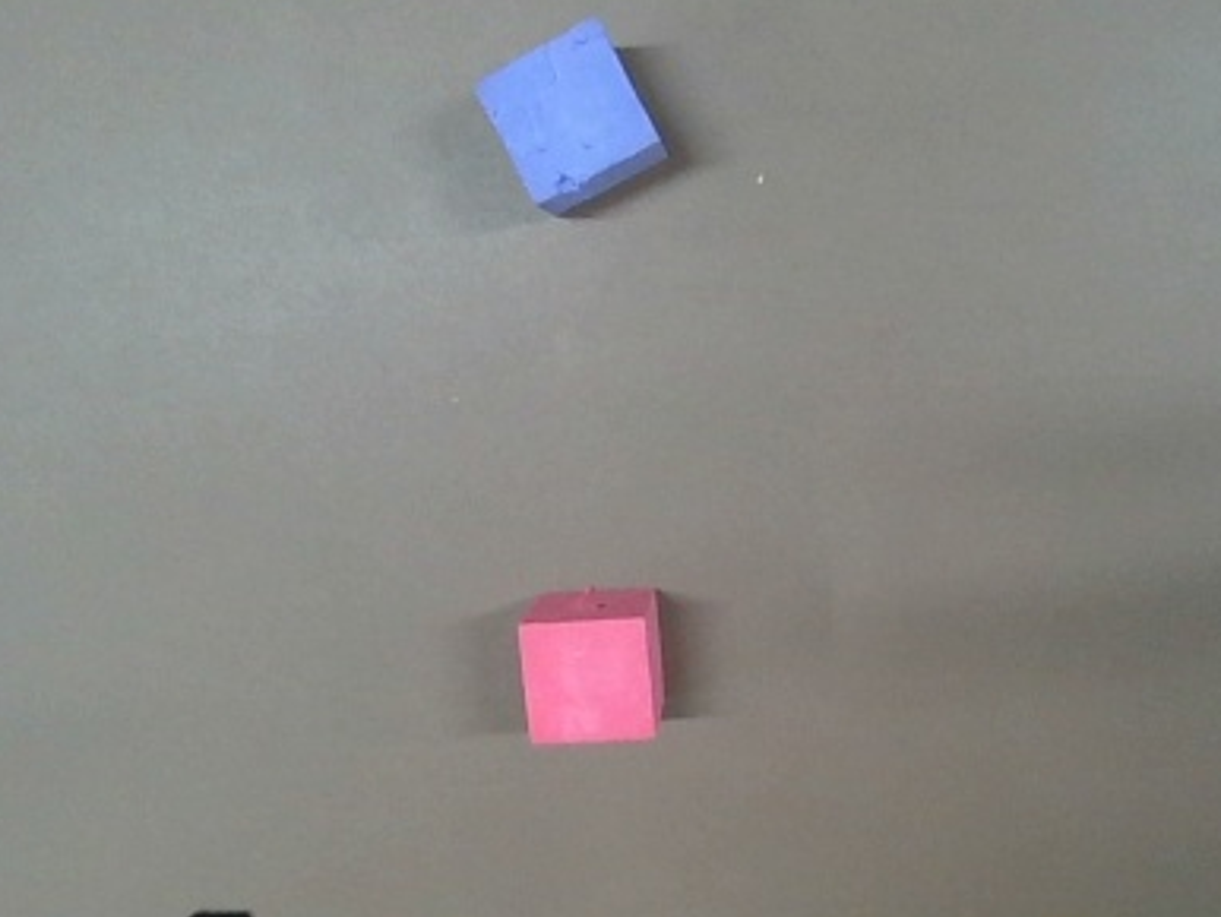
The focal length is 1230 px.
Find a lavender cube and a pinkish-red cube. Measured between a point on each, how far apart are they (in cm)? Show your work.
Lavender cube: at (567, 112), depth ≈ 52.7 cm
Pinkish-red cube: at (596, 668), depth ≈ 57.2 cm
Offset in the image plane ≈ 24.5 cm
Depth offset = 57.2 - 52.7 = 4.5 cm
Distance = √(offset in the image plane² + depth offset²) = √(24.5² + 4.5²) = 24.9 cm
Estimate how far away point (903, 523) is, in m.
0.61
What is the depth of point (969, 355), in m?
0.60
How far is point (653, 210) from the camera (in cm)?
59.1
